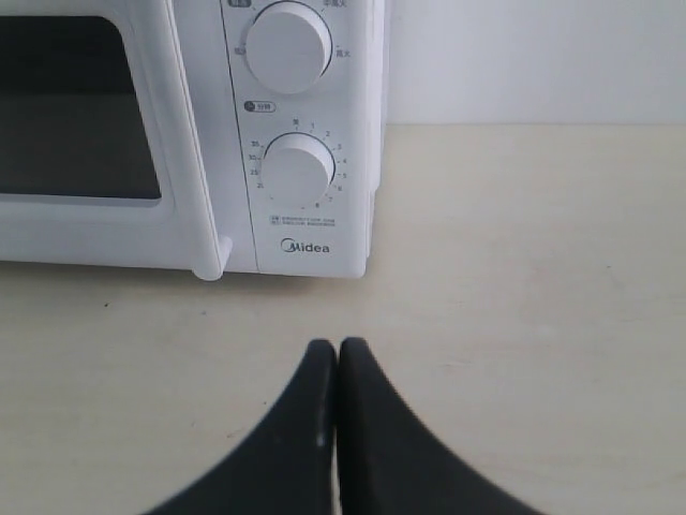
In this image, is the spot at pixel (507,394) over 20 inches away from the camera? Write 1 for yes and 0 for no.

0

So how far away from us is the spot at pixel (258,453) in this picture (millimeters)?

around 73 millimeters

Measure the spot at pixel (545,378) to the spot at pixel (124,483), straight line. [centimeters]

around 25.0 centimeters

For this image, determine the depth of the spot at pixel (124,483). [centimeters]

around 28.3 centimeters

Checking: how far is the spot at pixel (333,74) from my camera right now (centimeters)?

around 29.7 centimeters

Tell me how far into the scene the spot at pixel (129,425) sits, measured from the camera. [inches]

around 12.3 inches

